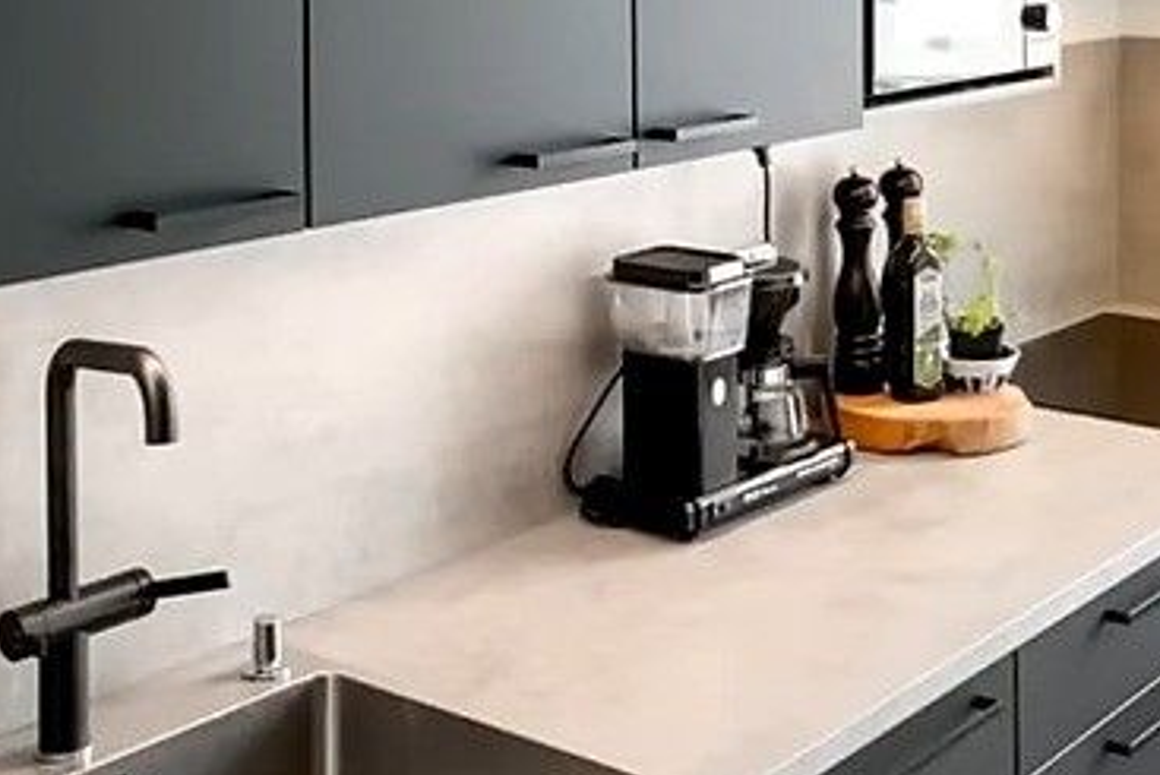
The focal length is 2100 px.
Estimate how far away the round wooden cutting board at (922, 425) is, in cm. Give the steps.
Edges: (838, 426), (1031, 414)
Real size ≈ 21.9 cm
Size in pixels = sqrt((1031 - 838)^2 + (426 - 414)^2) = 193 px
Depth = focal length * real size / size in pixels = 2100 * 21.9 / 193 = 238.3 cm
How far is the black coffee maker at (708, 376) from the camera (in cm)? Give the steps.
Edges: (692, 246), (692, 540)
Real size ≈ 29.1 cm
Size in pixels = 540 - 246 = 294 px
Depth = focal length * real size / size in pixels = 2100 * 29.1 / 294 = 207.9 cm
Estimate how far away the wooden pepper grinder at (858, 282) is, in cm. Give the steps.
Edges: (858, 172), (857, 395)
Real size ≈ 26.4 cm
Size in pixels = sqrt((858 - 857)^2 + (395 - 172)^2) = 223 px
Depth = focal length * real size / size in pixels = 2100 * 26.4 / 223 = 248.6 cm
